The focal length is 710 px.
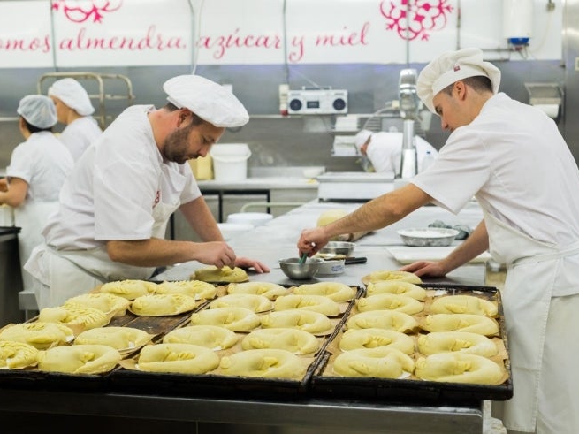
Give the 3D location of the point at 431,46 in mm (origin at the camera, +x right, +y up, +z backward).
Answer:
(1375, 1649, -6885)

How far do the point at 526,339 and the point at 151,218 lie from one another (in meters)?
1.31

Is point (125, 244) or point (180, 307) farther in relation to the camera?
point (125, 244)

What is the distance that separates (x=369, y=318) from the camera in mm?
1899

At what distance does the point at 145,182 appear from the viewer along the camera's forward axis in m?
2.51

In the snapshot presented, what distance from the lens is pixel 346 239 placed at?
3.39m

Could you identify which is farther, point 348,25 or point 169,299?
point 348,25

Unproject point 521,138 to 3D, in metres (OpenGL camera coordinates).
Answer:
(0.70, 0.24, -2.15)

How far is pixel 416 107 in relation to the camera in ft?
16.4

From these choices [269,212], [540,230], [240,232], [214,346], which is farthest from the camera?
[269,212]

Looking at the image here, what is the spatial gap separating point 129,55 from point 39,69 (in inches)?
38.5

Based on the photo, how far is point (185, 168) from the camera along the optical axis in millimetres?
2971

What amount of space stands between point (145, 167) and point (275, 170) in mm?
4808

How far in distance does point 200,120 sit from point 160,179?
1.09 ft

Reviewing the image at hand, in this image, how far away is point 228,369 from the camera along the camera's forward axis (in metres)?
1.57

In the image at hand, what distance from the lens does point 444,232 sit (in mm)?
3350

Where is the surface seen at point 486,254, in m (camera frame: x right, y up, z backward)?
(0.83, -0.16, -3.00)

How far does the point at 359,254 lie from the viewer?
314cm

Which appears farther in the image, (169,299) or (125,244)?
(125,244)

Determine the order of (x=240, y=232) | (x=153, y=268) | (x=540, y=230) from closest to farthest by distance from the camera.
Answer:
(x=540, y=230)
(x=153, y=268)
(x=240, y=232)

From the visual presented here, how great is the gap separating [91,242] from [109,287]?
1.49 feet

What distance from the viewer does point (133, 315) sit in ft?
6.87

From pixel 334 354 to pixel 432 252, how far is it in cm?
135
